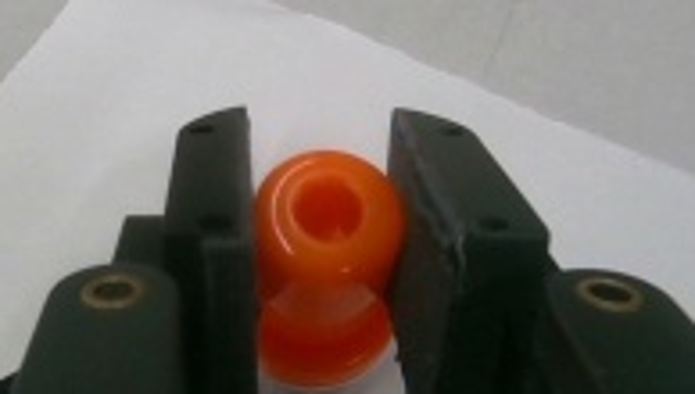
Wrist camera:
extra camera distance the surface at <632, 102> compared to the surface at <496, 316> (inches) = 2.6
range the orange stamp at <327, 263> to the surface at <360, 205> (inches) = 0.3
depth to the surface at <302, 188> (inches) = 3.8
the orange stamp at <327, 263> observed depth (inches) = 3.7
